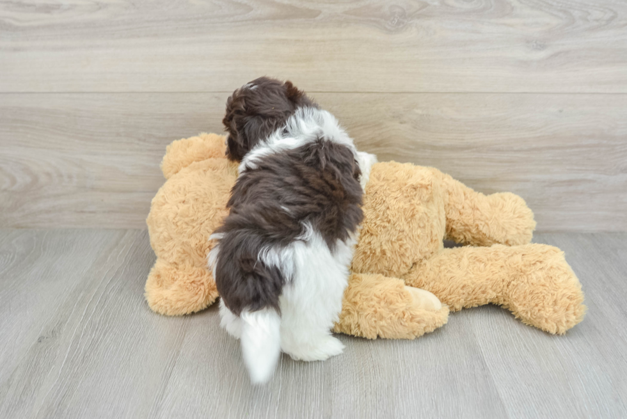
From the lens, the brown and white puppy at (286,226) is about 58.3 cm away.
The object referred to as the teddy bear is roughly 51.8 cm long.
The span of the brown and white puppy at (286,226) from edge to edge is 13.4 cm.
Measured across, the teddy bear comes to 20.7 cm.
